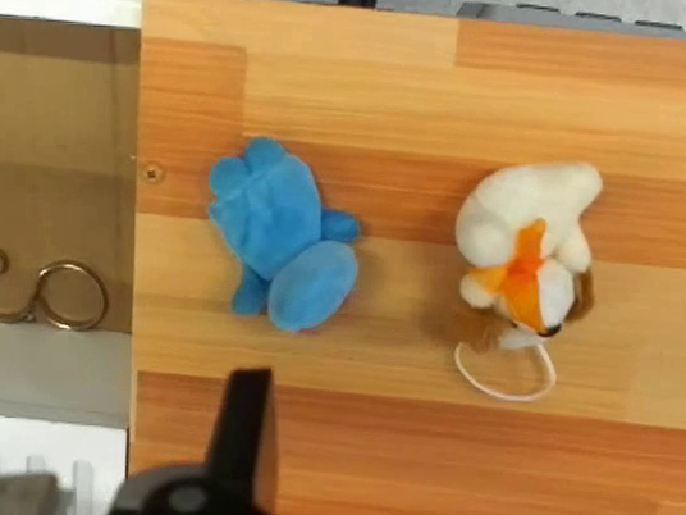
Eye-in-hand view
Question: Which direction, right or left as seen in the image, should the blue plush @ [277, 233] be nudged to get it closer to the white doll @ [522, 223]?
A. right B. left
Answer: A

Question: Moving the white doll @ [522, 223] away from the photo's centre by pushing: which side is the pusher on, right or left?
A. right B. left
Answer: B

